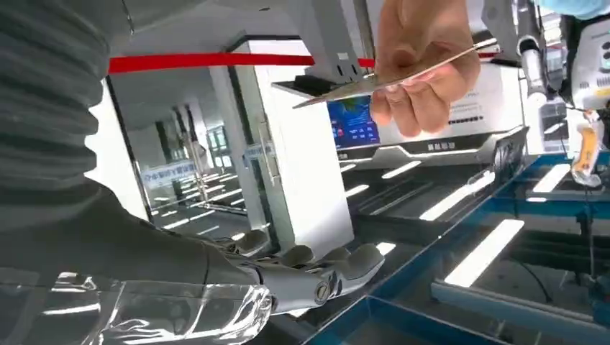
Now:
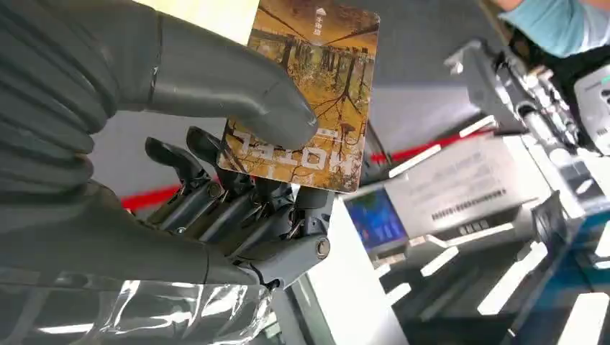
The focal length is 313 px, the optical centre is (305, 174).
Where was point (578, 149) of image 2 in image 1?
[556, 98]
